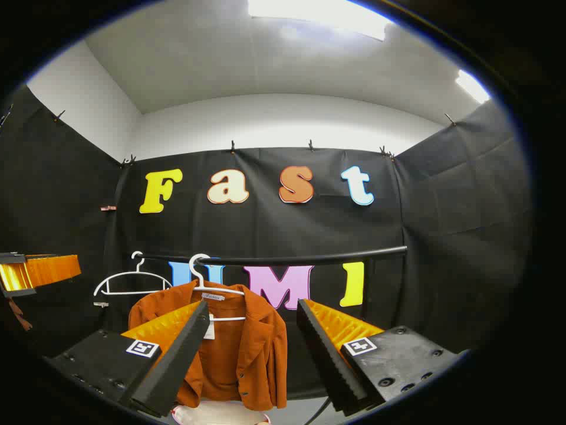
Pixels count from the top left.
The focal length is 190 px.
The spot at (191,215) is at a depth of 35.5 in.
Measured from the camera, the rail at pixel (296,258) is 12.0 in away.
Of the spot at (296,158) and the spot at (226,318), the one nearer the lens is the spot at (226,318).
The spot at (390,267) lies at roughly 36.9 in from the camera.
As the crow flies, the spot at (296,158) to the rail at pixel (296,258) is 36.8 in.
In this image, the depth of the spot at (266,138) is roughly 60.7 in.
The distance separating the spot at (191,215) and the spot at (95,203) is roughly 25.2 in.
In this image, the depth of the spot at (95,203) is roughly 26.8 in.
